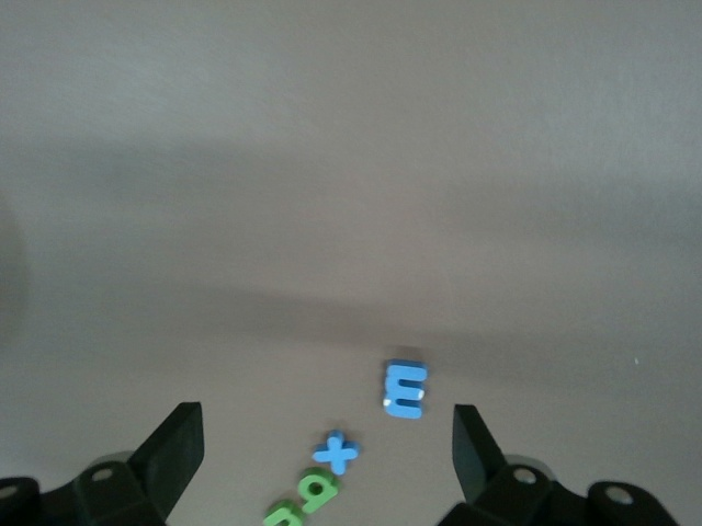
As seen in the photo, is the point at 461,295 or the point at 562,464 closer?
the point at 461,295

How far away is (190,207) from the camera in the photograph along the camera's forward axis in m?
0.256

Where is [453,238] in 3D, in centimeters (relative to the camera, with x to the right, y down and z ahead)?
(5.7, -1.7, 24.3)

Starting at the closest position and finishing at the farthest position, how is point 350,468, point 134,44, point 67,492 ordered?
point 67,492 < point 134,44 < point 350,468

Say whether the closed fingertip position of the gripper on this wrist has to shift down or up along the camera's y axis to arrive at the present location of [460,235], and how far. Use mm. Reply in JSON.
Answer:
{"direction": "up", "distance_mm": 81}

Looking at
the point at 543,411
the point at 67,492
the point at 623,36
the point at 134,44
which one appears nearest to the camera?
the point at 67,492

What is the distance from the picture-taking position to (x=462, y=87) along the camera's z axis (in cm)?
22.2

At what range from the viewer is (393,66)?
0.223 meters

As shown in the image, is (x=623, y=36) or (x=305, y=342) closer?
(x=623, y=36)

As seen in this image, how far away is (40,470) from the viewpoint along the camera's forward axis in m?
0.326

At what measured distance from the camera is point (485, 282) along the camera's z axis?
248 millimetres

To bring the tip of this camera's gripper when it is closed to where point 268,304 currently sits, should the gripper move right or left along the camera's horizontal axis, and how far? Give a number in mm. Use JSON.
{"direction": "left", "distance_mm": 44}

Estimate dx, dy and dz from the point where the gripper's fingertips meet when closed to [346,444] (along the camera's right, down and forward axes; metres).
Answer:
(0.005, 0.057, 0.121)

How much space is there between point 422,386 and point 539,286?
93mm

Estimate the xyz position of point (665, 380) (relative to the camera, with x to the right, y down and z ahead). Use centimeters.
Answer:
(18.5, 6.8, 25.1)

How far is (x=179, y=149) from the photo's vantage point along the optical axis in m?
0.247

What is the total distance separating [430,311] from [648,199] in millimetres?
132

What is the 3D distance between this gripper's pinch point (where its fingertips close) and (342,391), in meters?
0.115

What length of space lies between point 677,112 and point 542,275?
0.104 m

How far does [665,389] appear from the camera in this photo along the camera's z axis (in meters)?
0.253

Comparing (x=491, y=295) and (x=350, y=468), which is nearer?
(x=491, y=295)

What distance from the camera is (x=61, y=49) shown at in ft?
0.788

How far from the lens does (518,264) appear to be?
24.3 centimetres

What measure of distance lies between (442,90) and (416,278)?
0.105m

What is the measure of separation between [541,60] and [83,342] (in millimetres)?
331

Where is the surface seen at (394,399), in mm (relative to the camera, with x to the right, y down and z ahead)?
(25, 83, 267)
